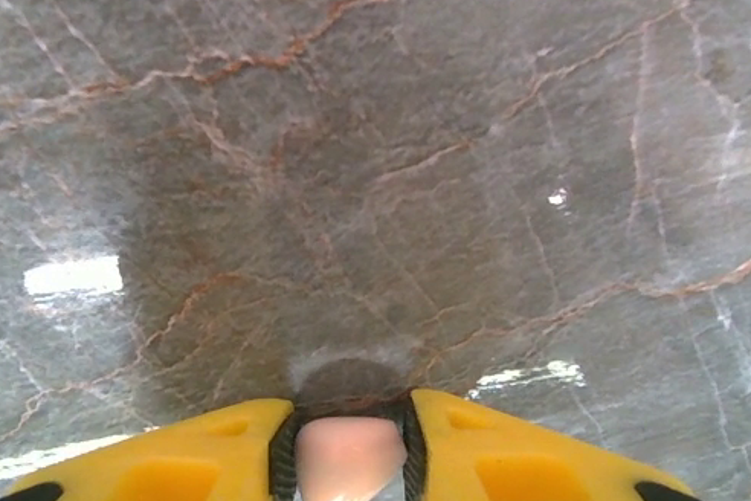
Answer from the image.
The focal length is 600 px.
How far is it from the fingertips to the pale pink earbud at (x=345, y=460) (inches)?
0.3 in

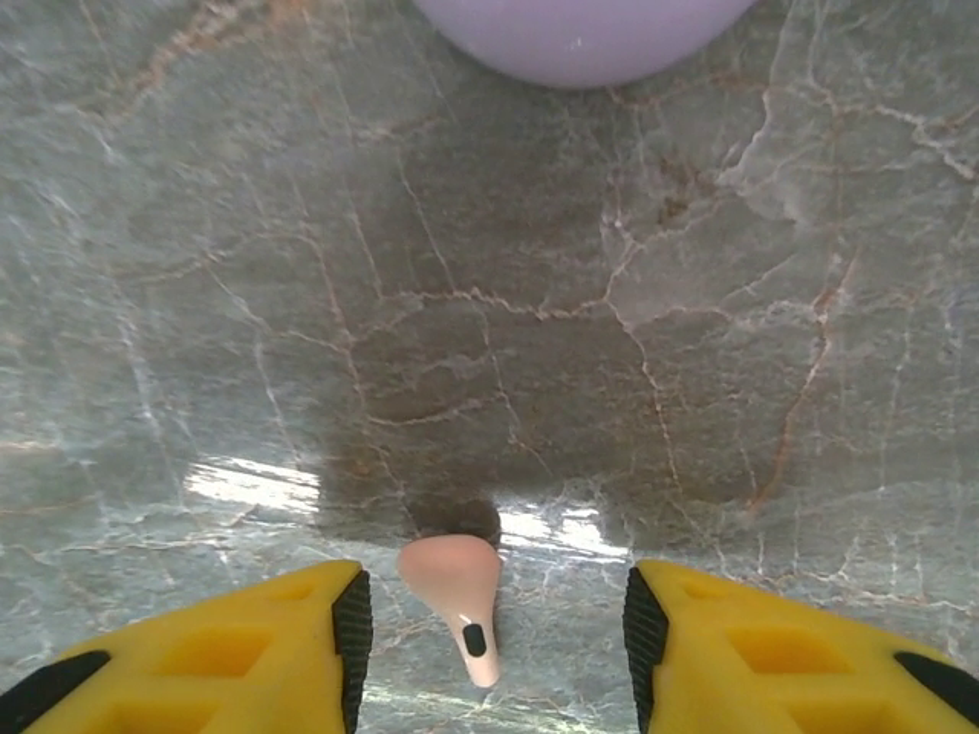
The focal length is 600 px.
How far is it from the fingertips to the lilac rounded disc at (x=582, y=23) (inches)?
3.1 in

